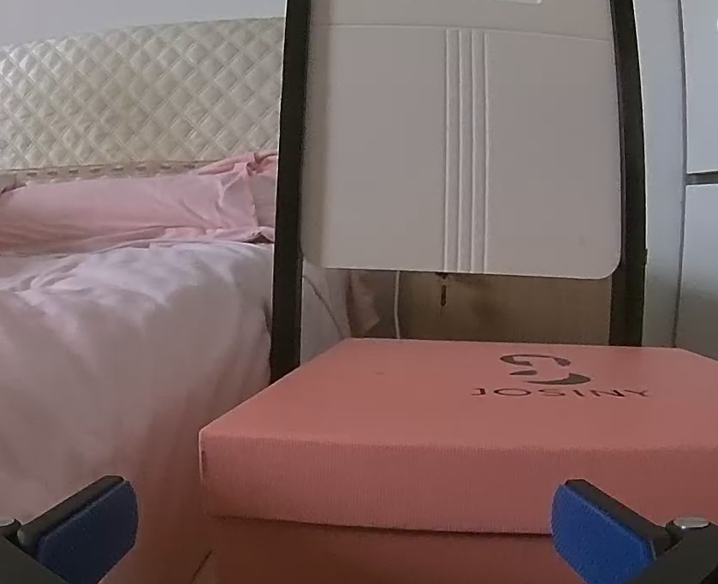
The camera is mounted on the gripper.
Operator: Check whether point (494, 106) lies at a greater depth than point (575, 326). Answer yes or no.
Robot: No.
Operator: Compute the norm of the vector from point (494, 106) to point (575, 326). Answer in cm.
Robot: Straight line: 56.2 centimetres.
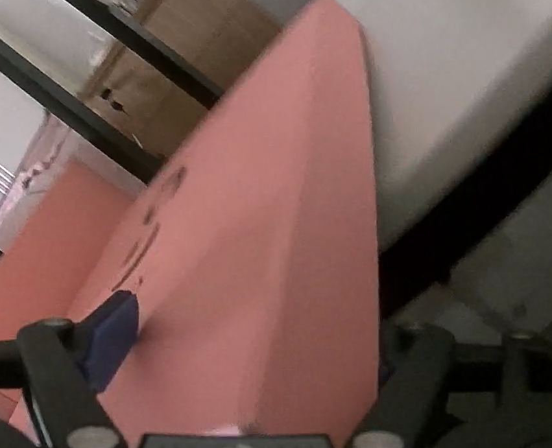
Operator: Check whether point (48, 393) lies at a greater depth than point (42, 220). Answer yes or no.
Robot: No.
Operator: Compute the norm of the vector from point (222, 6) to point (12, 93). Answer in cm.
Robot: Straight line: 53.3 centimetres.
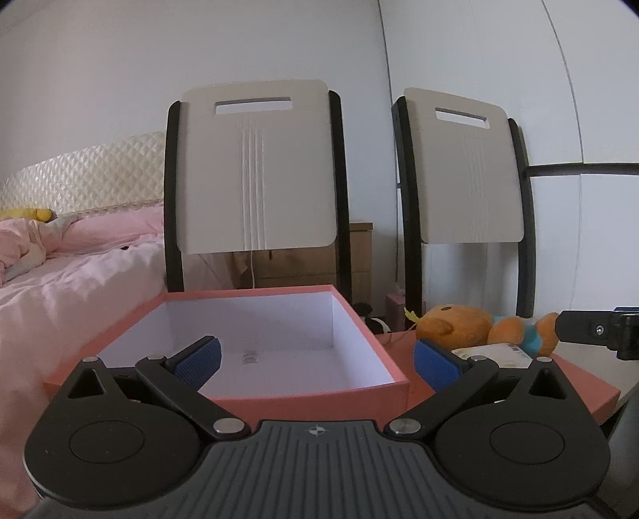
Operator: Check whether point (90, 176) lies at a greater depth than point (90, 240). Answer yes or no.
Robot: Yes.
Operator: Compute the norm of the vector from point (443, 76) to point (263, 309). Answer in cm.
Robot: Straight line: 101.3 centimetres.
